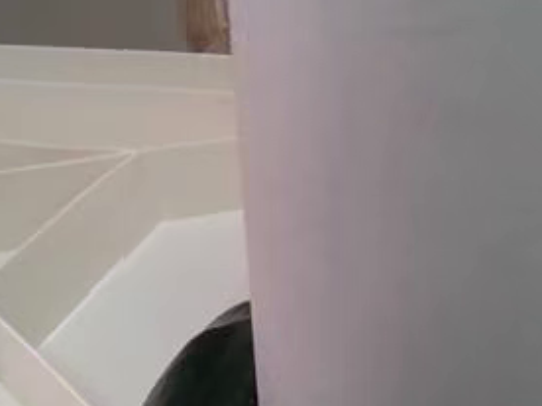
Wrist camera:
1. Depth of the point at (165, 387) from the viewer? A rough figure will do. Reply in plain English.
It's roughly 7 cm from the lens.
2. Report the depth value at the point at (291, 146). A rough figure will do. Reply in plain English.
Maybe 6 cm.
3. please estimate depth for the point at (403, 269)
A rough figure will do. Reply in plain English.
5 cm, roughly.
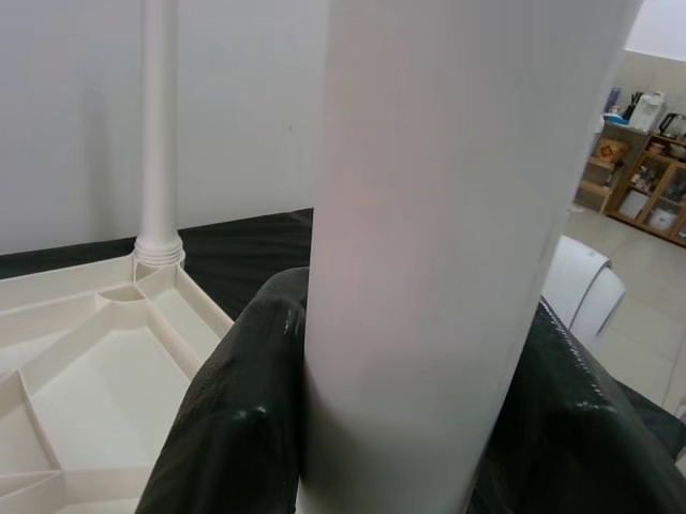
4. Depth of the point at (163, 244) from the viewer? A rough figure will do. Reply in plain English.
It's roughly 45 cm from the lens.
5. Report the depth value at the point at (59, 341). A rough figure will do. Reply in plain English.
Maybe 34 cm.
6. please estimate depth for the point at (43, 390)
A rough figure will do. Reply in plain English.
32 cm, roughly.
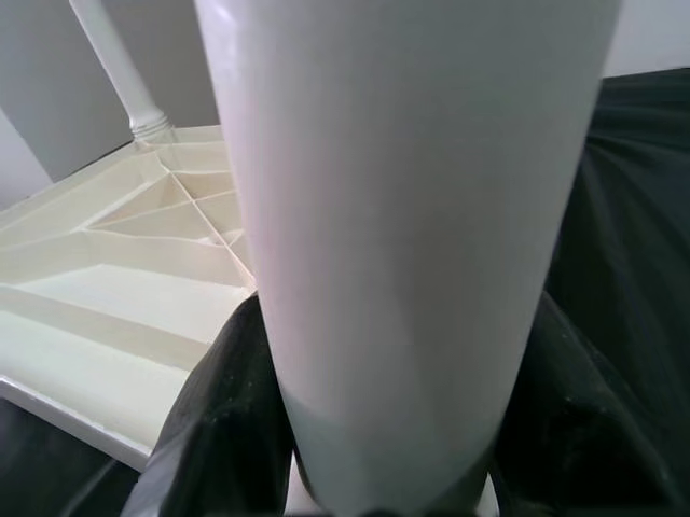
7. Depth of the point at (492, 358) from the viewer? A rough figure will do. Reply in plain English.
It's roughly 5 cm from the lens.
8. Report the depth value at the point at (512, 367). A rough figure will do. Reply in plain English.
Maybe 6 cm.
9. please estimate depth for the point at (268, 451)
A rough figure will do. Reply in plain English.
6 cm, roughly.
